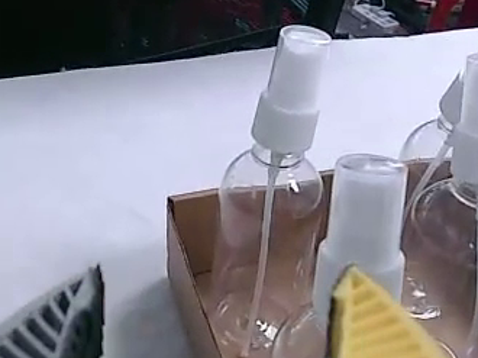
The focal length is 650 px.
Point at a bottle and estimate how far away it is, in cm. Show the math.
Pixel: (273, 187)
Edge pixels: (221, 187), (322, 196)
Span in pixels = √((322 - 221)² + (196 - 187)²) = 101 px
Physical span ≈ 4.2 cm
Distance = focal length × physical span / span in pixels = 650 × 4.2 / 101 = 27.0 cm
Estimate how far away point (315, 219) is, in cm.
27.3
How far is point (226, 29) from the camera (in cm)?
69.9
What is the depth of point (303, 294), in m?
0.31
